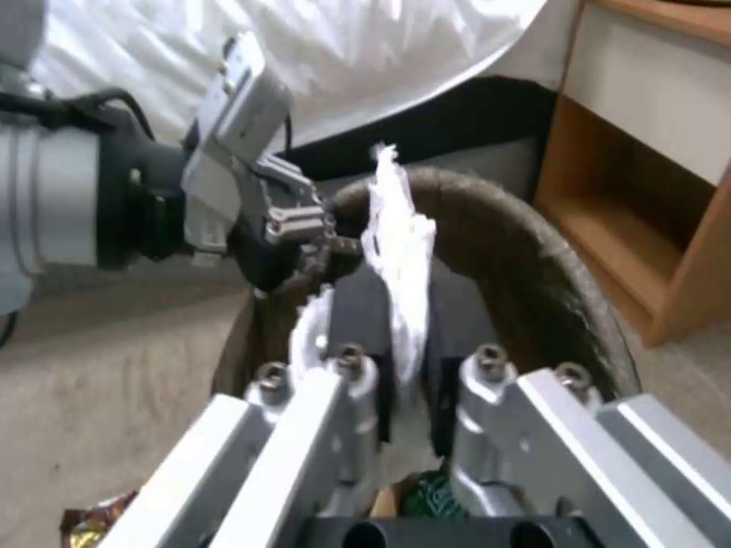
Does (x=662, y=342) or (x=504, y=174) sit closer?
(x=662, y=342)

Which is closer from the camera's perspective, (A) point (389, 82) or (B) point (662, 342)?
(A) point (389, 82)

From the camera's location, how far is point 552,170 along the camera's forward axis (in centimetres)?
98.2

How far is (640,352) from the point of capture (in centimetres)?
76.2

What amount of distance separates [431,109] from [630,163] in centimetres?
71.7

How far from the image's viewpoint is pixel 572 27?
2.522 feet

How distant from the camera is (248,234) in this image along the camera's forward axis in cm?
26.5

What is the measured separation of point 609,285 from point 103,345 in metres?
1.072

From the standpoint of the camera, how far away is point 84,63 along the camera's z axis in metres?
0.517

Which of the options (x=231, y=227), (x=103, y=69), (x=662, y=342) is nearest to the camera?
(x=231, y=227)

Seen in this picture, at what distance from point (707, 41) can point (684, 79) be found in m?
0.051

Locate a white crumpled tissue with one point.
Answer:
(400, 252)

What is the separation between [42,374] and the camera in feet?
2.115

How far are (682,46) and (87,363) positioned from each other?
1.080m

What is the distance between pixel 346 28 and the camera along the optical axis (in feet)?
1.974

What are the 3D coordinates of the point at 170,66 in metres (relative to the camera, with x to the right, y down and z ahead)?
(-0.286, -0.229, 0.543)

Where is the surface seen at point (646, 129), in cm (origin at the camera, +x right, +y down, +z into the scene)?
(51.8, -20.1, 68.1)

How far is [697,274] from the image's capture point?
69.2 cm
